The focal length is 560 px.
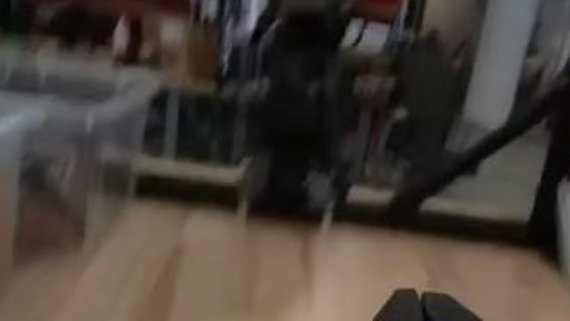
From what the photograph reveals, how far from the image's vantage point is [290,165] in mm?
701

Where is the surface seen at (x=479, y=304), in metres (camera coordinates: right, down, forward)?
(0.206, 0.152, 0.563)

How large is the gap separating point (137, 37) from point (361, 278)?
8.826 feet

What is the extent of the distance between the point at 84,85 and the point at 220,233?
234 mm

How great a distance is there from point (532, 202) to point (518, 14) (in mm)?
3931

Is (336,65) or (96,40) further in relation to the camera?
(96,40)

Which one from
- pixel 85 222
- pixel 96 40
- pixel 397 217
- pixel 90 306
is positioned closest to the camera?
pixel 90 306

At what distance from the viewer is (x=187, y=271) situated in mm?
554

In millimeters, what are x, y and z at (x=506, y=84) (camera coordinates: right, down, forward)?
(1770, -615, 4349)

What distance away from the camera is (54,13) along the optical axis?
3.171 meters

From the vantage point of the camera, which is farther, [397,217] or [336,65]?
[397,217]

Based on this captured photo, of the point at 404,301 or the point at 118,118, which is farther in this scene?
the point at 118,118

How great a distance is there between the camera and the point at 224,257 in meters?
0.596

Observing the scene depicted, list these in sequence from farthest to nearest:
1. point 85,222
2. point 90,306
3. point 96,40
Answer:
point 96,40, point 85,222, point 90,306

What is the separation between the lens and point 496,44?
4.313m

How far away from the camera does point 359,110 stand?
1.944ft

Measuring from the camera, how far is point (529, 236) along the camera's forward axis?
76.0 centimetres

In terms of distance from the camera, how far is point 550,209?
73.7cm

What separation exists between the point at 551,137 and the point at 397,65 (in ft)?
0.922

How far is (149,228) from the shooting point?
2.112 feet

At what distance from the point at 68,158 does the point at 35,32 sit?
2961 mm

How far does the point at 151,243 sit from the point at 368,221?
0.290m

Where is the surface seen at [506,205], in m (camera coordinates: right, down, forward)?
(0.344, 0.068, 0.831)
